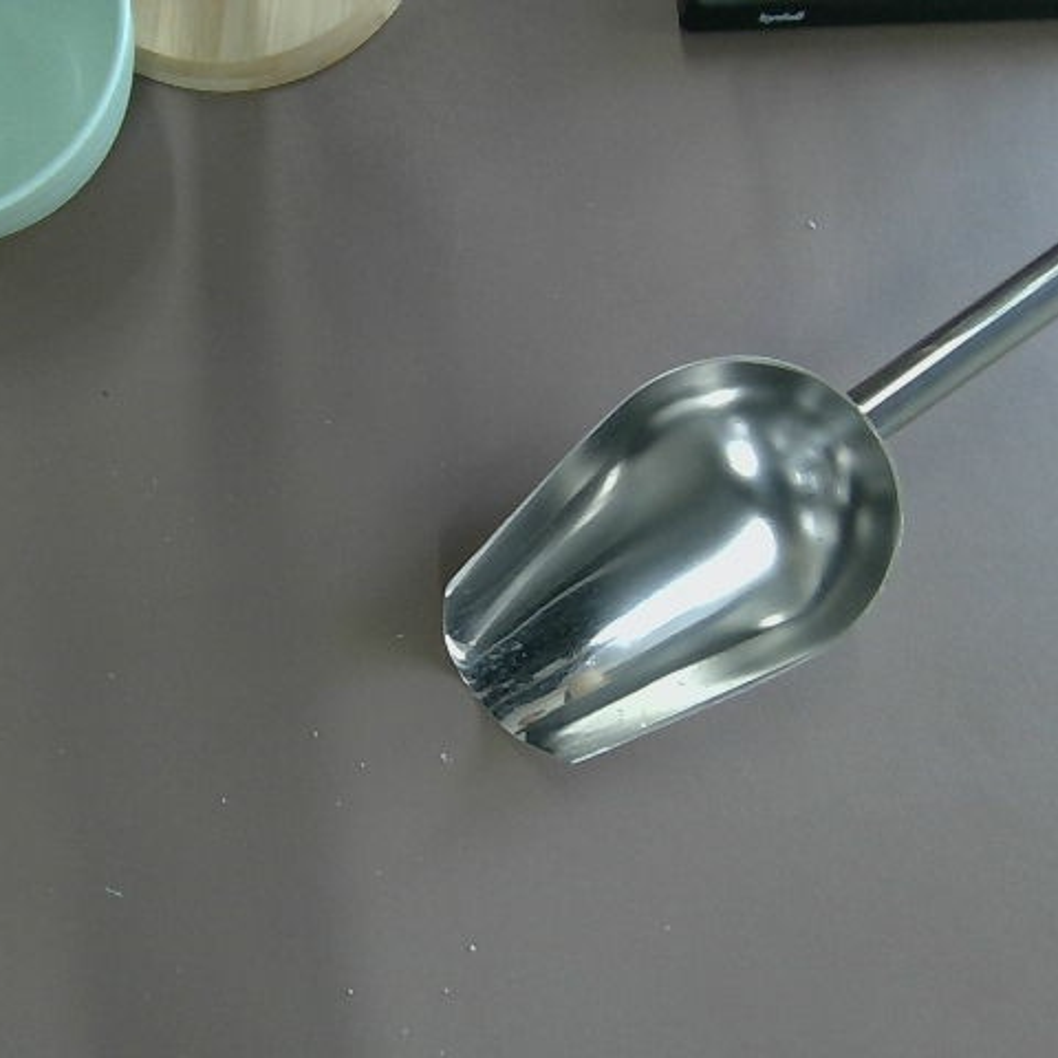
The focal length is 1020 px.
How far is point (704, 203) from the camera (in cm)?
35.8
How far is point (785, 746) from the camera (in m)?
0.344
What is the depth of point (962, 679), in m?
0.346
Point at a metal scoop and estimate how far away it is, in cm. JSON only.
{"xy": [688, 552], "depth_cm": 32.1}
